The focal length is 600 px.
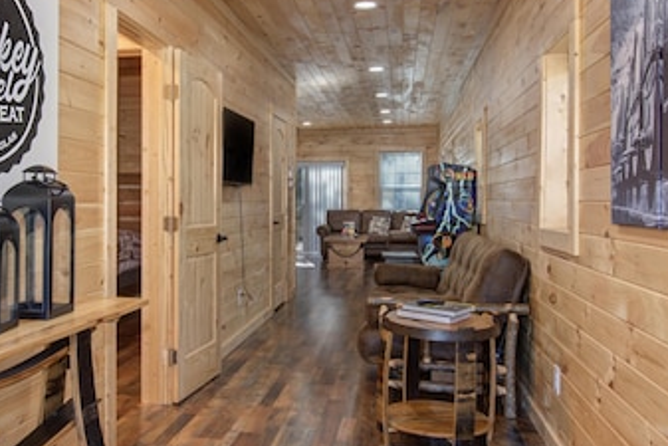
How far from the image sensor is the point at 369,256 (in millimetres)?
9745

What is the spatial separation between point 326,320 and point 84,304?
3917 mm

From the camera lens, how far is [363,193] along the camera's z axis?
38.5 feet

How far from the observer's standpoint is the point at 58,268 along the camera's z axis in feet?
6.12

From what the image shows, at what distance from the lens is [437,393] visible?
3.46 m

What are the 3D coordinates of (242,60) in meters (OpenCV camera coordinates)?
(-0.75, -1.33, 4.80)

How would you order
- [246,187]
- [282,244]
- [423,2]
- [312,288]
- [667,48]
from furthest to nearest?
[312,288] > [282,244] > [246,187] > [423,2] > [667,48]

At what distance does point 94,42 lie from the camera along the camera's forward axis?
2.50 m

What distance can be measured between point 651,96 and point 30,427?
2328mm

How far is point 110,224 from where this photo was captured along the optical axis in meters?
2.68

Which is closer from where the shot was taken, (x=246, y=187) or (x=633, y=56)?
(x=633, y=56)

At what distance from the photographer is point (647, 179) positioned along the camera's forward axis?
5.66 ft

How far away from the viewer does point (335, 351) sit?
4.69 m

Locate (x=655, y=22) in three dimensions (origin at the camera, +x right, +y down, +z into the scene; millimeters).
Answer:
(876, -551, 1661)

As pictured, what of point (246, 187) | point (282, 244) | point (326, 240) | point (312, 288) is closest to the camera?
point (246, 187)

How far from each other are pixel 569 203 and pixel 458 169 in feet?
10.1

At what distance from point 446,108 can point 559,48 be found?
5.91 metres

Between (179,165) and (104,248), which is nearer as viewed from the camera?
(104,248)

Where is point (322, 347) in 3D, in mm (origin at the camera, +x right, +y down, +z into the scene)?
(-104, 988, 4806)

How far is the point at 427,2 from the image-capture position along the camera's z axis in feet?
13.7

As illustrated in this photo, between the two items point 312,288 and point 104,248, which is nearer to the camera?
point 104,248

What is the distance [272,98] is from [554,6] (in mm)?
3351

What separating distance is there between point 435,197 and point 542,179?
2753 mm
